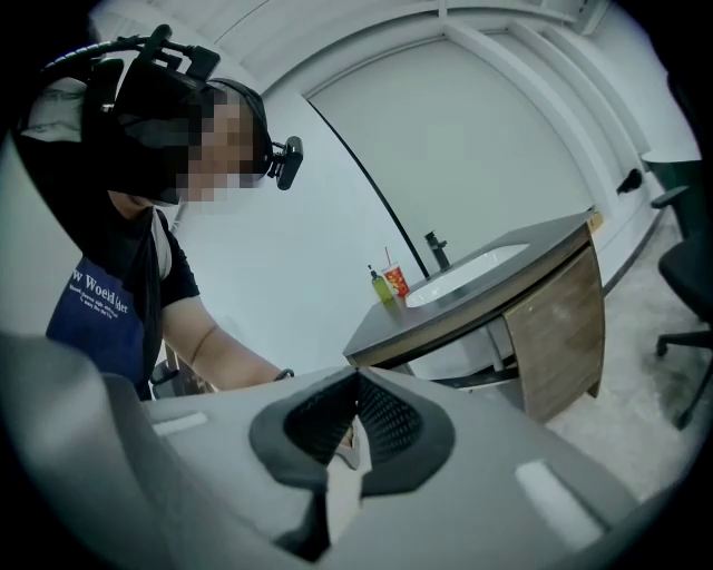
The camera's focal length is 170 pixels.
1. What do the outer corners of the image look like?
Dark, from a round fisheye view
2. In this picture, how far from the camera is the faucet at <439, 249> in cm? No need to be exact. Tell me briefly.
Its depth is about 64 centimeters.
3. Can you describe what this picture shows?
A fisheye view past dark gripper jaws shows a person in a blue apron and head-mounted gear beside a sink counter in a pale room, with an office chair on the right.
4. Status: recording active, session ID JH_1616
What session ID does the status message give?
JH_1616
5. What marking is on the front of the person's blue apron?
White lettering
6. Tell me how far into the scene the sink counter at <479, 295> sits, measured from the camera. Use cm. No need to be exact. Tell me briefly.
Roughly 31 centimeters from the viewpoint.
